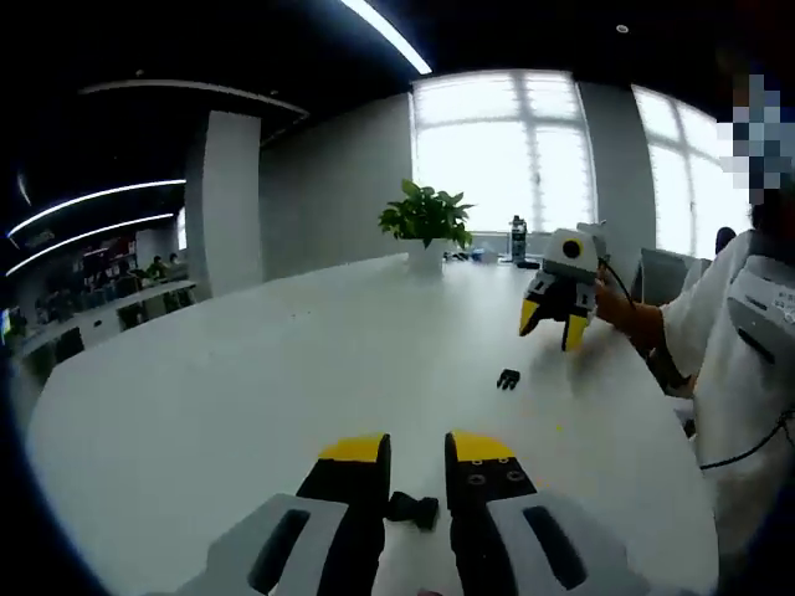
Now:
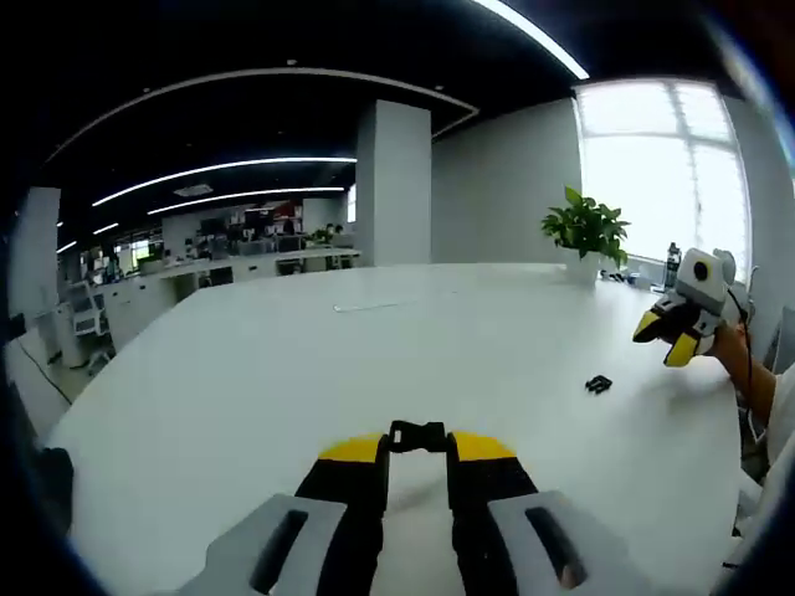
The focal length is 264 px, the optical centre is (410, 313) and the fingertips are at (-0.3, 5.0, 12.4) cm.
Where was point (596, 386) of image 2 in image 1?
[508, 382]
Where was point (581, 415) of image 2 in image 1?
[510, 416]
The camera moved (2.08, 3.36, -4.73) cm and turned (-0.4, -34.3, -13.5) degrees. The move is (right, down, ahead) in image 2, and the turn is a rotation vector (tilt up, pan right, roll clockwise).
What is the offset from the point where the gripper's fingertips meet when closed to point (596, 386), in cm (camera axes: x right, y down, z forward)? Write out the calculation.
In image 1: (508, 382)
Lens distortion: too large to triangulate
Depth by eye ≈ 21.3 cm
Right of the camera ≈ 19.1 cm
Down from the camera ≈ 7.5 cm
From the fingertips = (right, down, depth) - fingertips = (19.1, 7.5, 21.3) - (-0.3, 5.0, 12.4) = (19.4, 2.5, 8.9) cm
Would closing now pinch that exact spot? no
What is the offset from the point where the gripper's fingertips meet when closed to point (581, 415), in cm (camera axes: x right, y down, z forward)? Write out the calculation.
In image 1: (510, 416)
Lens distortion: too large to triangulate
Depth by eye ≈ 17.9 cm
Right of the camera ≈ 14.7 cm
Down from the camera ≈ 8.7 cm
From the fingertips = (right, down, depth) - fingertips = (14.7, 8.7, 17.9) - (-0.3, 5.0, 12.4) = (15.0, 3.7, 5.5) cm
Would closing now pinch that exact spot? no
